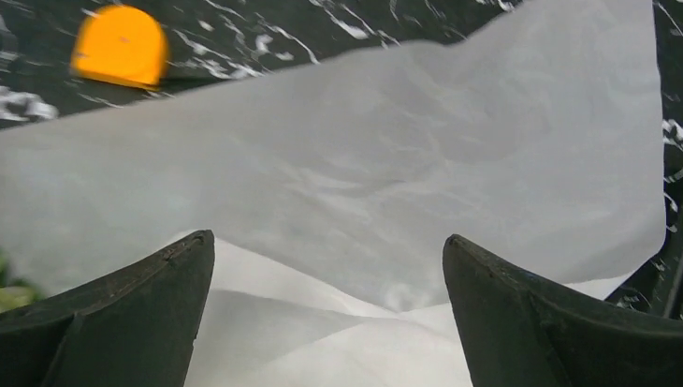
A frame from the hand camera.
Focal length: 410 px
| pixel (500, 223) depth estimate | 34 cm |
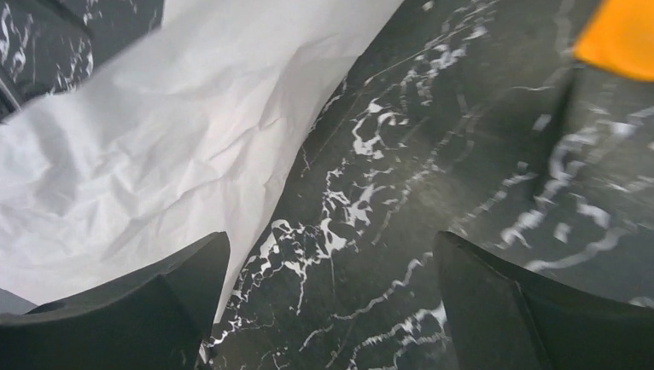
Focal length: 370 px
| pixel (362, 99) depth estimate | 27 cm |
